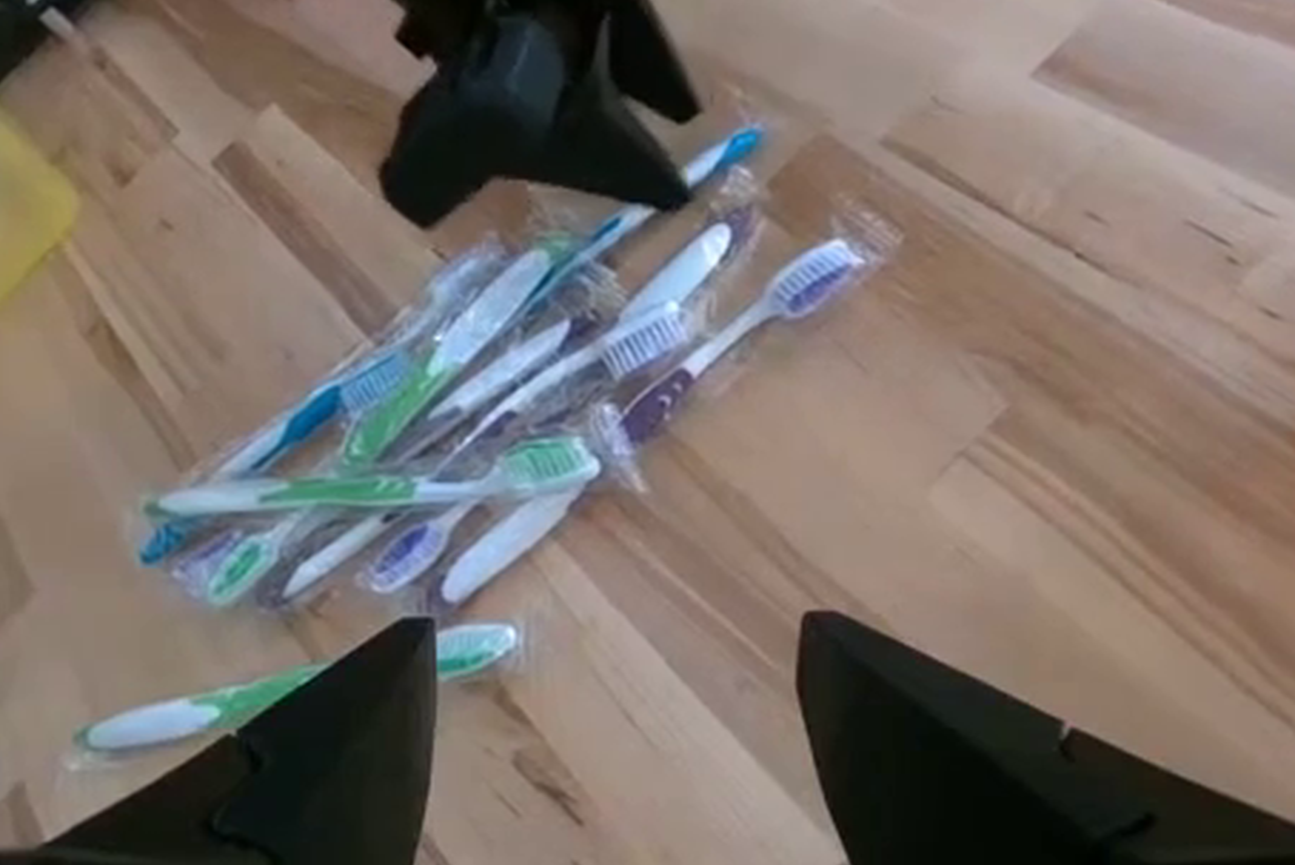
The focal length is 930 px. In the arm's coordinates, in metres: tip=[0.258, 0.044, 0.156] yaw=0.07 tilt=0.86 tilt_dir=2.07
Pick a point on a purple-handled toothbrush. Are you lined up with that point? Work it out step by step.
Purple-handled toothbrush: at (828, 264)
Where the gripper would land, going straight down: (857, 776)
Error right in the picture ~ 0.012 m (measured in the arm's xy plane; from this camera angle, the point appears left of the landing spot)
Error up in the picture ~ 0.158 m
Picture right, in the arm's axes = (cos(yaw), sin(yaw)) = (cos(0.07), sin(0.07)) = (0.998, 0.070)
Picture up, in the arm's axes = (-sin(yaw), cos(yaw)) = (-0.070, 0.998)
Move = error right * picture right + error up * picture up = 0.012 * (0.998, 0.070) + 0.158 * (-0.070, 0.998) = (0.001, 0.159) m
New position = tip + move = (0.258, 0.044) + (0.001, 0.159) = (0.259, 0.203) m
Distance to move = sqrt(0.001**2 + 0.159**2) = 0.159 m
Lined up (within 0.02 m)? 0.159 >= 0.02, so no
